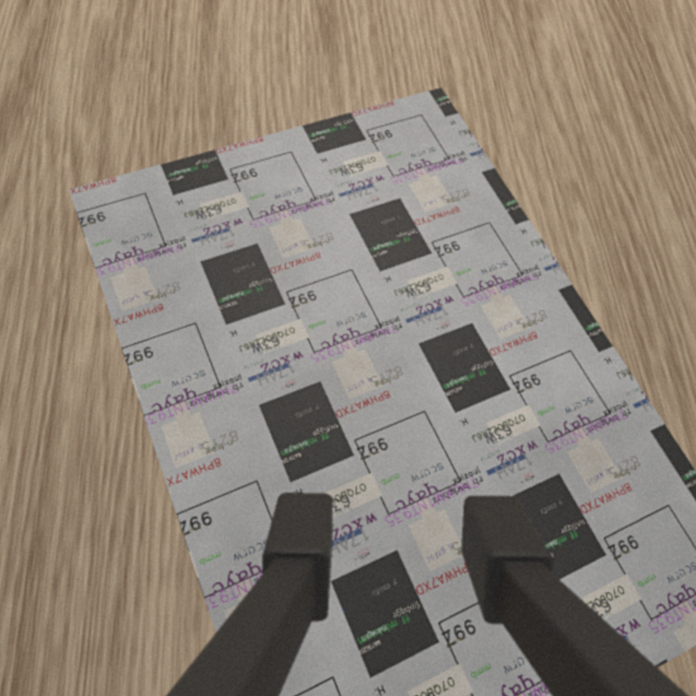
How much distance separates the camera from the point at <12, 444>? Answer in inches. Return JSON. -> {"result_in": 9.8}
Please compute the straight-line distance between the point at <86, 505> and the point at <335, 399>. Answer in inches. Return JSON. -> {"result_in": 4.3}
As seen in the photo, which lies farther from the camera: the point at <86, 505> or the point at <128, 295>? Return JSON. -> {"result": "point at <128, 295>"}
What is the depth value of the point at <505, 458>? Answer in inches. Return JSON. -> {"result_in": 10.3}
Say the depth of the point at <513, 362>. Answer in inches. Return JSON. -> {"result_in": 11.1}
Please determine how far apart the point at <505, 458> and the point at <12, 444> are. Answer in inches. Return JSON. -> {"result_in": 8.0}
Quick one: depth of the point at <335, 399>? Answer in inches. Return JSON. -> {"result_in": 10.5}
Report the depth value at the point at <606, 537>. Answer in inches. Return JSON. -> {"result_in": 9.9}
